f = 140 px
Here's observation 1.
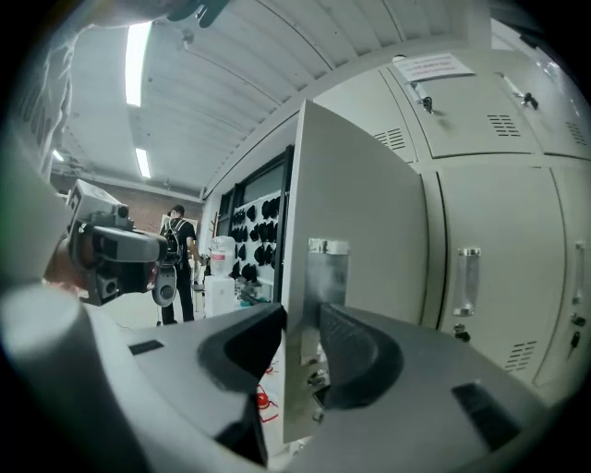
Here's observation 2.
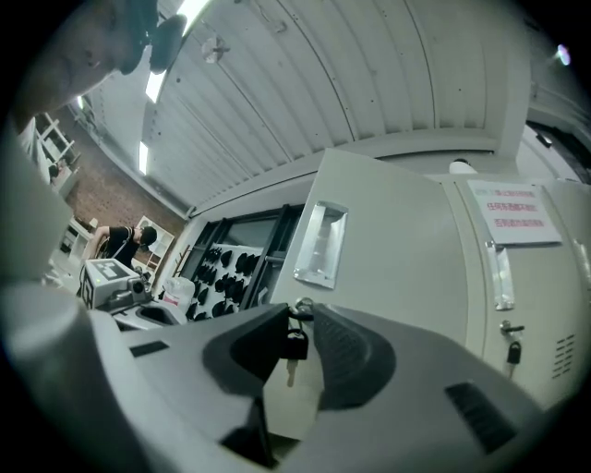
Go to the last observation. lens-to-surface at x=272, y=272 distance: 135cm
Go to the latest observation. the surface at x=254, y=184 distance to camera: 181cm
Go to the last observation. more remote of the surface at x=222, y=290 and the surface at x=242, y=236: the surface at x=242, y=236
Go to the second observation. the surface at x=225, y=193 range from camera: 233cm
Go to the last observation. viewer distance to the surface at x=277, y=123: 113cm
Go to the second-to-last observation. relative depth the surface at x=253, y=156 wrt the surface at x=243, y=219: -50cm
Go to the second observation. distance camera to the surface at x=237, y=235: 229cm
